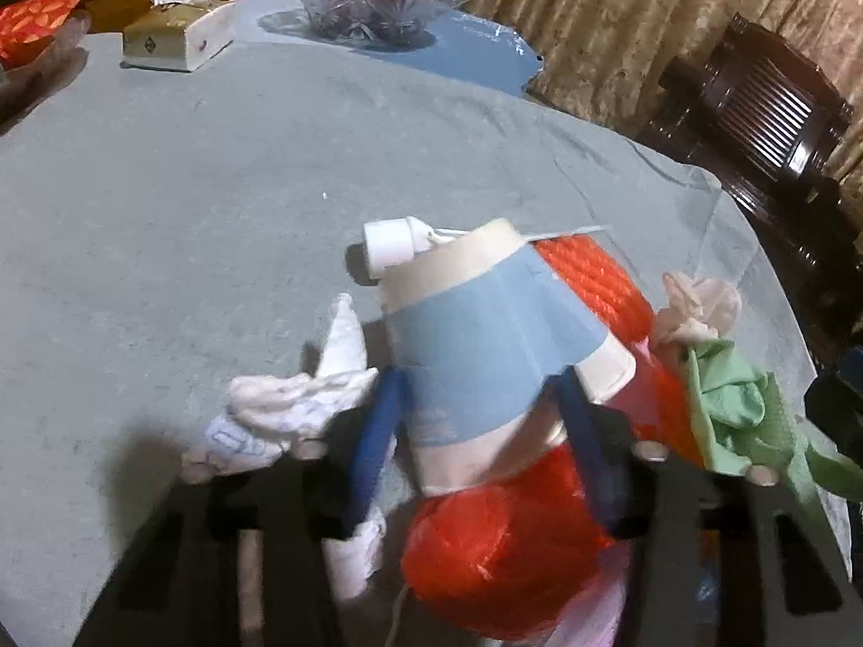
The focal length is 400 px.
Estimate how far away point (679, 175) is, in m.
0.389
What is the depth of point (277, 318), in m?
0.157
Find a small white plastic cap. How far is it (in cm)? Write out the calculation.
Pixel: (389, 241)
Opposite edges: (364, 252), (433, 240)
Size in the image = √((433 - 364)² + (252 - 240)²) = 70 px
True size ≈ 3.2 cm
Depth = focal length · true size / size in the image = 400 · 3.2 / 70 = 18.3 cm
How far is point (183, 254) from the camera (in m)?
0.157
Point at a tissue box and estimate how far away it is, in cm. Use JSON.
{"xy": [197, 27], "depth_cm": 24.9}
